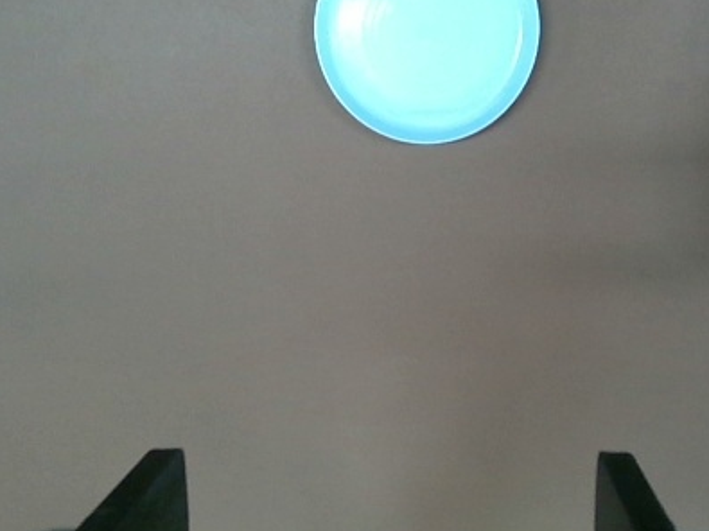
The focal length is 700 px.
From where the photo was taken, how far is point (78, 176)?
0.660m

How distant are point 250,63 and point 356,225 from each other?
0.168 meters

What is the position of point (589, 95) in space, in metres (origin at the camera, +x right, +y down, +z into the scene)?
(0.200, -0.145, 0.569)

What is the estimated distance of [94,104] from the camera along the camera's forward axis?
63.9 cm

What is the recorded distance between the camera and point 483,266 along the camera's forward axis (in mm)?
625

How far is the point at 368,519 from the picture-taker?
714mm

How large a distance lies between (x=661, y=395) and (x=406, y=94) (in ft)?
1.201

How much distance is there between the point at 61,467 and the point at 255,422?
0.210 metres

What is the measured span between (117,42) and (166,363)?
0.300m

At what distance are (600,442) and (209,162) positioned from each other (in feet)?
1.476

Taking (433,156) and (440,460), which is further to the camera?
(440,460)

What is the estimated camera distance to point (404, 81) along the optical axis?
586 millimetres

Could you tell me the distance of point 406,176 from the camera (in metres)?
0.613

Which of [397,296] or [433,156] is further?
[397,296]

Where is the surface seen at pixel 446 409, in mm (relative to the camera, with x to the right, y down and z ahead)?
(89, 138, 668)

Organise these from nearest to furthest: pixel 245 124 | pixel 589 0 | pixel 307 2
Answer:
1. pixel 589 0
2. pixel 307 2
3. pixel 245 124

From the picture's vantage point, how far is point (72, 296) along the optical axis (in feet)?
2.279

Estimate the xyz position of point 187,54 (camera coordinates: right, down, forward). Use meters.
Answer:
(-0.144, -0.183, 0.613)

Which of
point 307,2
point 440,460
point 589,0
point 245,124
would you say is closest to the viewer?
point 589,0

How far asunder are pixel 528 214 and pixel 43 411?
1.687 feet

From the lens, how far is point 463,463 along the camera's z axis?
68.1 centimetres

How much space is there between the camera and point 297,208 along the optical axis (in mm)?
637

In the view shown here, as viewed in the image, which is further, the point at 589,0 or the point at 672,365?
the point at 672,365
